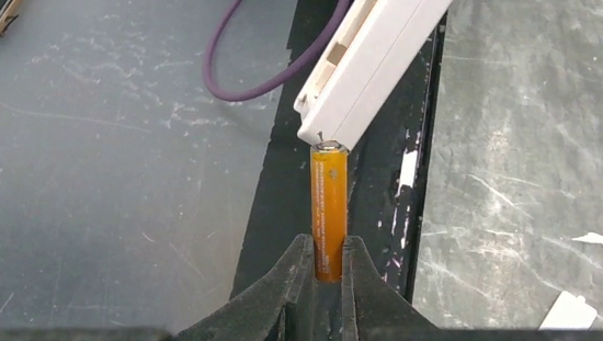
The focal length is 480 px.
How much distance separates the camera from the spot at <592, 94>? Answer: around 33.9 cm
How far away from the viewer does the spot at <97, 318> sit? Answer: around 35.6 cm
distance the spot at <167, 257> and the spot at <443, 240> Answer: around 20.3 cm
